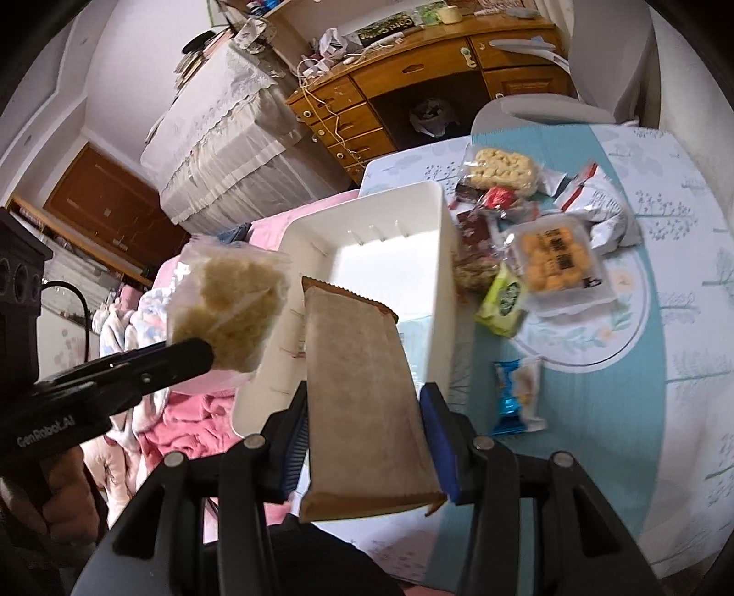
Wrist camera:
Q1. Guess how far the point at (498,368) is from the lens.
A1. 25.5 centimeters

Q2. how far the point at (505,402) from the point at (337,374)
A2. 18.8 centimeters

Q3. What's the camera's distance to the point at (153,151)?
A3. 139.4 centimeters

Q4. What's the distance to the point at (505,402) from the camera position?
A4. 22.7 centimeters

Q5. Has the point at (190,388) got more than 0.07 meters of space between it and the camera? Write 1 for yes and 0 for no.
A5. 1

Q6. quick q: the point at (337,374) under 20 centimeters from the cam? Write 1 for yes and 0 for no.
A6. 1

